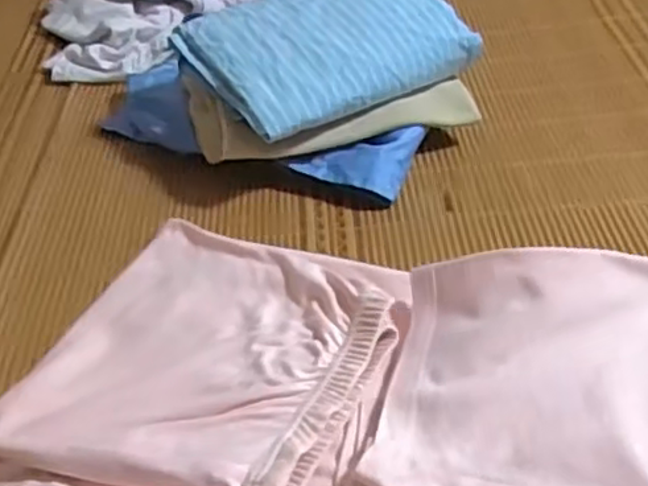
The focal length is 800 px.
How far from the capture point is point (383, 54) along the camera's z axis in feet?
2.313

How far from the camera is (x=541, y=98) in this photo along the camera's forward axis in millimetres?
801

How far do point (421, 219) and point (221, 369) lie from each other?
0.740 ft

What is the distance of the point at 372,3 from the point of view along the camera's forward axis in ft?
2.393

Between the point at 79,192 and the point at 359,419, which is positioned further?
the point at 79,192

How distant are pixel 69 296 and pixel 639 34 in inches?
26.54

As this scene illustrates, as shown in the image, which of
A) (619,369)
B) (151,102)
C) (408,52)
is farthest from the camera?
(151,102)

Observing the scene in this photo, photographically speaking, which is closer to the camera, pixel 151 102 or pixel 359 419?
pixel 359 419

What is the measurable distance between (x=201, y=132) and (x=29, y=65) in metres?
0.319

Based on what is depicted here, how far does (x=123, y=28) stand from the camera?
91.4cm

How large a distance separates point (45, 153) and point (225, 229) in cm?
22.2

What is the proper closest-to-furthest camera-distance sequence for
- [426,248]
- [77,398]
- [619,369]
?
[619,369], [77,398], [426,248]

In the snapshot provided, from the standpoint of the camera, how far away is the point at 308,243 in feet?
2.168

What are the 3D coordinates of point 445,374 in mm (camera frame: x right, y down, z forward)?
(77, 83, 505)

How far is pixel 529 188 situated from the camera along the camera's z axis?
27.56 inches

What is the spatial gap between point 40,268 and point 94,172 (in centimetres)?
13.4

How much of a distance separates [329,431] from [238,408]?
61mm

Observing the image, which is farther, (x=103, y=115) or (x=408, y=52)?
(x=103, y=115)

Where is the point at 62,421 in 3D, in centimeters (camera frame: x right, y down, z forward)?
(-16.8, 11.5, 51.6)

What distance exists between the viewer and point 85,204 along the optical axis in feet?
2.374

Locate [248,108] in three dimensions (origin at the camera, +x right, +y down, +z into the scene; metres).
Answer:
(-0.063, -0.112, 0.669)

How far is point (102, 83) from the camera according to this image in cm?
87.7

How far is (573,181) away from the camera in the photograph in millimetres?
705
